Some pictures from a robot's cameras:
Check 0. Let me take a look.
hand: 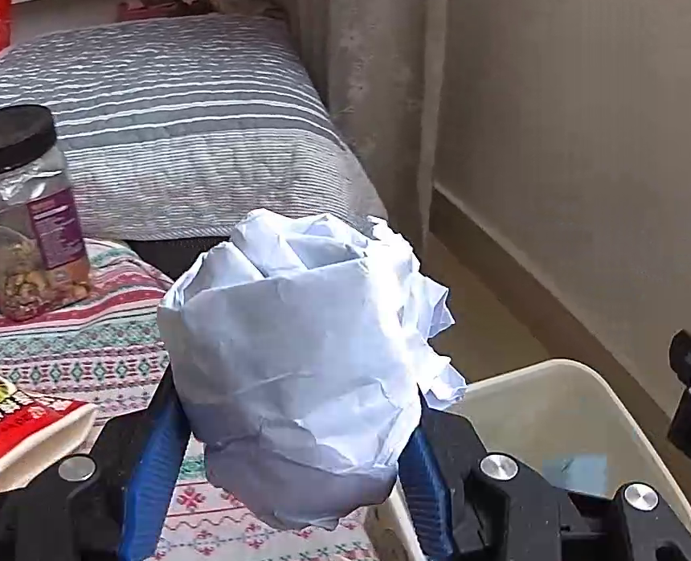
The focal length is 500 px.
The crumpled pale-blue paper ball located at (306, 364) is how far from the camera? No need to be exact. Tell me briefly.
Approximately 86mm.
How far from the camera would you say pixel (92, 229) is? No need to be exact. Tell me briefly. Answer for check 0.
Somewhere near 451mm.
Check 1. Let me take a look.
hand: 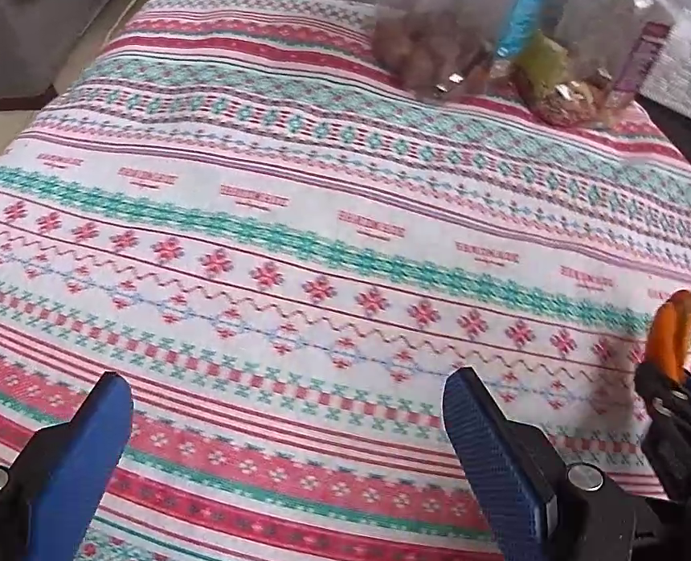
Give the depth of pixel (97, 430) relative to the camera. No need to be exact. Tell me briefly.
About 91mm.
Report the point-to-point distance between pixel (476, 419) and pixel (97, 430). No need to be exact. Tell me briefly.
About 80mm, straight-line.
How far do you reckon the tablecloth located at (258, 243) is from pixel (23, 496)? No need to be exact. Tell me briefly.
I get 210mm.
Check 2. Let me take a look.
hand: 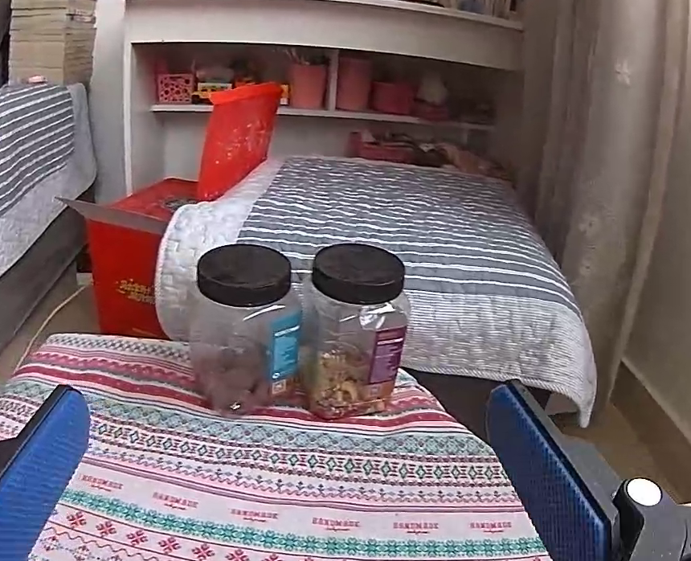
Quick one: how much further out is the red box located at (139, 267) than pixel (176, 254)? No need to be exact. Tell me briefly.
Just about 284mm.
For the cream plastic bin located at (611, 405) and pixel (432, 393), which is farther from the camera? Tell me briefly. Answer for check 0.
The cream plastic bin located at (611, 405) sits farther back.
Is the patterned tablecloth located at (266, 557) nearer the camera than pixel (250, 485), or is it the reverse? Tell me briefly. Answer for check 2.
Going with the patterned tablecloth located at (266, 557).
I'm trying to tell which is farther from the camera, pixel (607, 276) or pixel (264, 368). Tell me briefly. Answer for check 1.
It would be pixel (607, 276).
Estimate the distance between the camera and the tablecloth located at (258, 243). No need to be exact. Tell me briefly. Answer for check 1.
It's 267mm away.
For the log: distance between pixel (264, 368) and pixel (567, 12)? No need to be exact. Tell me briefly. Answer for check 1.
That's roughly 302mm.
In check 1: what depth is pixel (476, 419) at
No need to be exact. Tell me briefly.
It's roughly 101mm from the lens.
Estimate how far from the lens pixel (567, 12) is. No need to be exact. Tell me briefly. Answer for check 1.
Around 282mm.
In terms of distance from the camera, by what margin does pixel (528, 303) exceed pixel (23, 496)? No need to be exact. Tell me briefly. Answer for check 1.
My estimate is 209mm.
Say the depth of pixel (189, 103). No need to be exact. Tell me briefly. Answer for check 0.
460mm, roughly.
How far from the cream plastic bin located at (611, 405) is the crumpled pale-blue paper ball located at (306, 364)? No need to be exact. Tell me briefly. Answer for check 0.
It's about 383mm.
